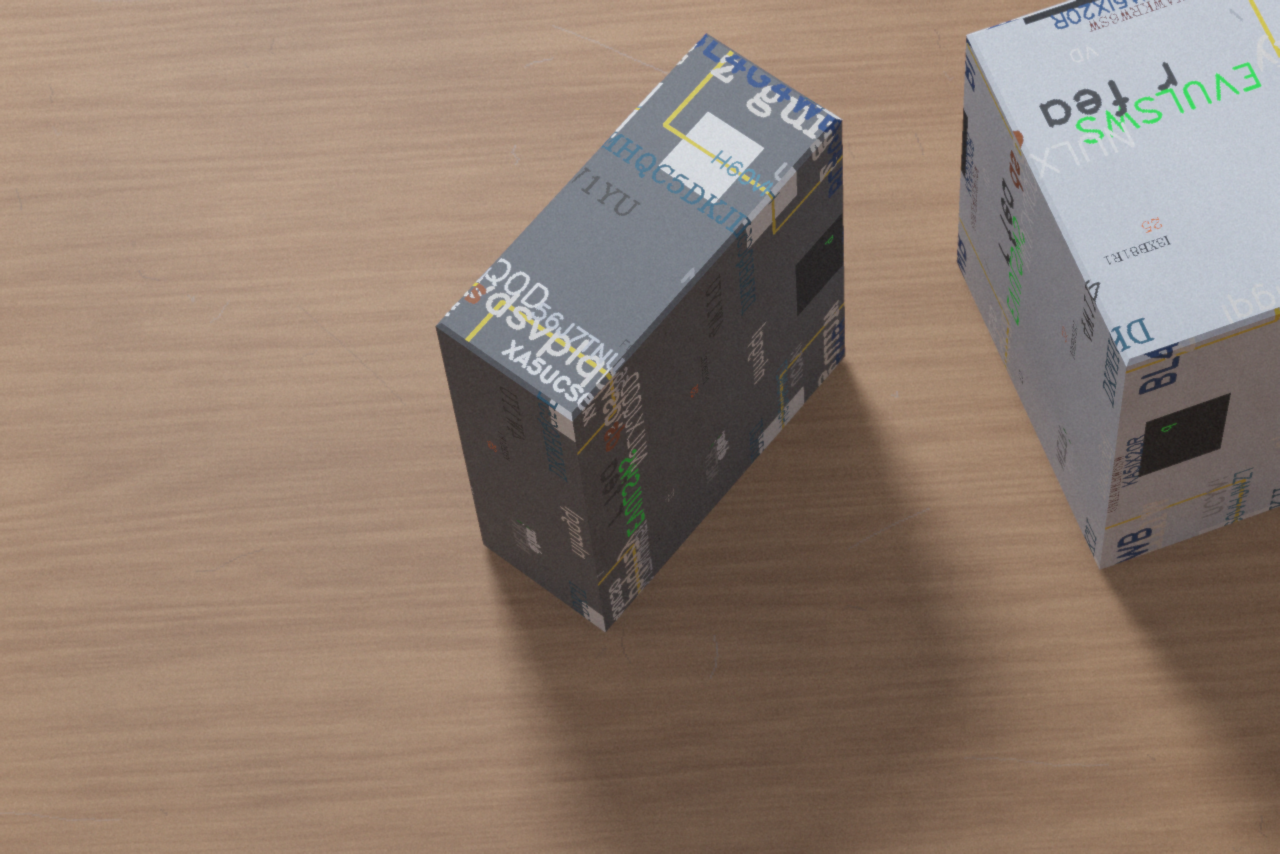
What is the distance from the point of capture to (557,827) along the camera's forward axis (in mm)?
631

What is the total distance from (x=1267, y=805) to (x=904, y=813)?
0.205 feet

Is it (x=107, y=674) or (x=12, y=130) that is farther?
(x=12, y=130)

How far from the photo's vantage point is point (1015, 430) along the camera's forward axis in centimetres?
66.1

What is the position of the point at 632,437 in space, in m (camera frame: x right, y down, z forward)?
(-0.001, 0.002, 0.601)

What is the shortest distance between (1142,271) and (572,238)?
0.092 meters

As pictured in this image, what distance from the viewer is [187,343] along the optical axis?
2.229 feet

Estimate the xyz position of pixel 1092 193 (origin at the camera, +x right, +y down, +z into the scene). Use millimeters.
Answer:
(74, -38, 593)

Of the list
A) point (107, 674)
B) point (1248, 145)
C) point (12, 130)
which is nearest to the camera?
point (1248, 145)

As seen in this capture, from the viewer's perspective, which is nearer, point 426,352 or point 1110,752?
point 1110,752

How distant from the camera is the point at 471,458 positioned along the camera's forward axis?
622 mm

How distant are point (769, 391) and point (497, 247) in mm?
70

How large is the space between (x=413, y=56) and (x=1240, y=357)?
193mm

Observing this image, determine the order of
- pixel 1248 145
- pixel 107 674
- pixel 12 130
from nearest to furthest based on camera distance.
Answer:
pixel 1248 145 → pixel 107 674 → pixel 12 130

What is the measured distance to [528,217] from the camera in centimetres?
68.8

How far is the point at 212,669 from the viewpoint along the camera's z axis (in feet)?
2.127

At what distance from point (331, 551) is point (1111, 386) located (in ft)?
0.496

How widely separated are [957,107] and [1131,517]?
10.2 cm

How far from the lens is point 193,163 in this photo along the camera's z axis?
2.289 feet

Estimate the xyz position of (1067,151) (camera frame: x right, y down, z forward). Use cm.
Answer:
(7.0, -4.5, 59.7)

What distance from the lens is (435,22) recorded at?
710 millimetres

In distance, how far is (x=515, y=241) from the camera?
58.9cm

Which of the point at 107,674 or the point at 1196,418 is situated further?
the point at 107,674
